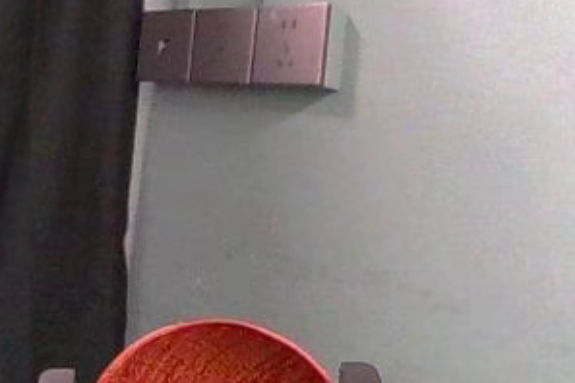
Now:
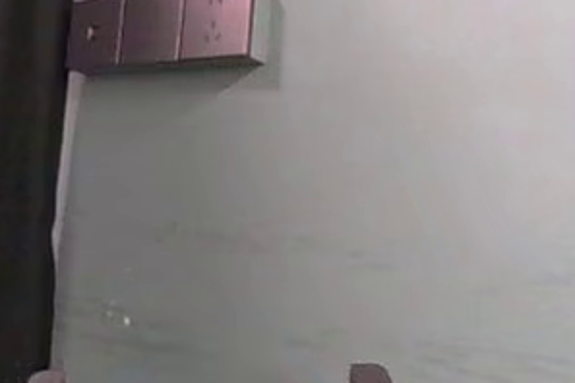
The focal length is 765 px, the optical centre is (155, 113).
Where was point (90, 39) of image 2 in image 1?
[160, 53]
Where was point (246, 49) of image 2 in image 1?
[320, 78]
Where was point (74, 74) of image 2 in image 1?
[144, 84]
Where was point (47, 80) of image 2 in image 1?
[118, 91]
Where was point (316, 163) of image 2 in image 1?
[388, 198]
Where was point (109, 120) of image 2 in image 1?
[179, 133]
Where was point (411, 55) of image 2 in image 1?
[491, 96]
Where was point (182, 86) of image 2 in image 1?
[253, 105]
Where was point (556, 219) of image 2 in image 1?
out of view
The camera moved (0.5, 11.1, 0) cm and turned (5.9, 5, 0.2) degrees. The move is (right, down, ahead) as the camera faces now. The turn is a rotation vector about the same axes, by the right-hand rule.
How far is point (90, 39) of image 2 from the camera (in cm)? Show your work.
In image 1: (160, 53)
Lens distortion: small
Without the rotation = (160, 53) rotated by (-5.9, -5, -0.2) degrees = (93, 132)
Shift in y = 132 - 39 = 93 px
Pixels from centre = 132 - 113 = 19 px
Depth = (focal length * move down - pixels from centre * move ahead) / shift = (765 * 11.1 - 19 * 0) / 93 = (8491.5 - 0) / 93 = 8491.5 / 93 = 91.3 cm
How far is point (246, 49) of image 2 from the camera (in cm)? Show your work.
In image 1: (320, 78)
Lens distortion: small
Without the rotation = (320, 78) rotated by (-5.9, -5, -0.2) degrees = (251, 156)
Shift in y = 156 - 49 = 107 px
Pixels from centre = 156 - 113 = 43 px
Depth = (focal length * move down - pixels from centre * move ahead) / shift = (765 * 11.1 - 43 * 0) / 107 = (8491.5 - 0) / 107 = 8491.5 / 107 = 79.4 cm
